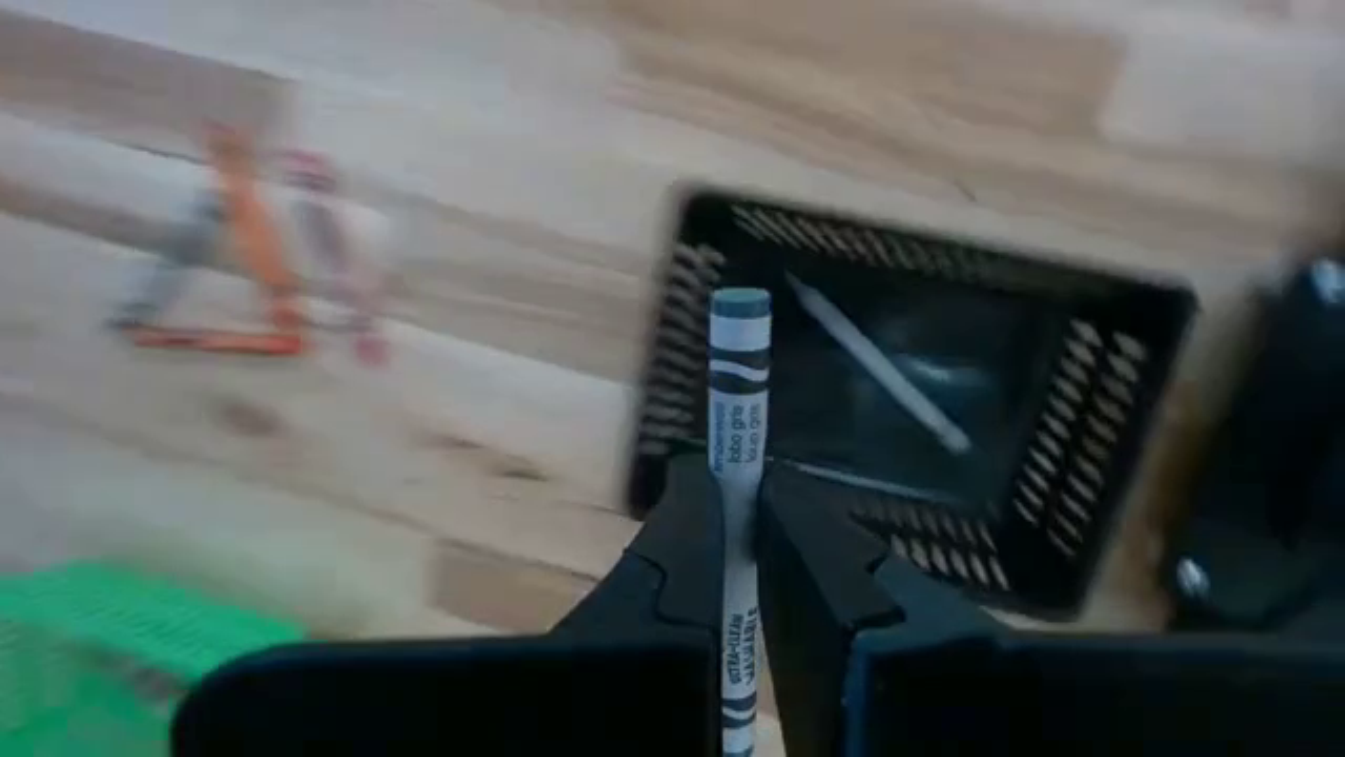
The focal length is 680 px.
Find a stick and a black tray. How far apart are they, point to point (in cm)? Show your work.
Stick: at (734, 551), depth ≈ 7.4 cm
Black tray: at (1093, 360), depth ≈ 22.8 cm
Gap in the image plane ≈ 13.5 cm
Depth gap = 22.8 - 7.4 = 15.4 cm
Total distance = √(gap in the image plane² + depth gap²) = √(13.5² + 15.4²) = 20.5 cm
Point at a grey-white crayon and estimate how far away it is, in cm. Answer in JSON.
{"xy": [738, 400], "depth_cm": 9.3}
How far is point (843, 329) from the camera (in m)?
0.258
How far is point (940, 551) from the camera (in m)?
0.240
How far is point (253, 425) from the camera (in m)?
0.316
